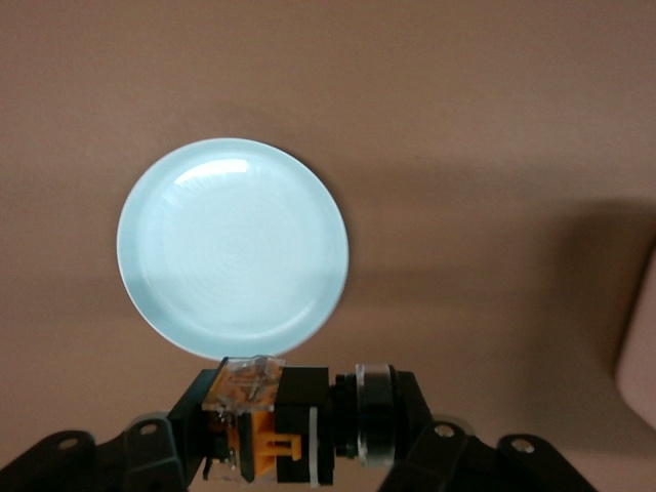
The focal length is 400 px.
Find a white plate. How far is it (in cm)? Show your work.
Pixel: (233, 245)
Opposite edges: (118, 257), (345, 238)
Size in the image = √((345 − 118)² + (257 − 238)²) = 228 px
Actual size ≈ 18.5 cm
Depth = focal length × actual size ÷ size in the image = 400 × 18.5 ÷ 228 = 32.5 cm
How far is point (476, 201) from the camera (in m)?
0.342
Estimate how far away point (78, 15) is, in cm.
29.6
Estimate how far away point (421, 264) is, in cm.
35.3
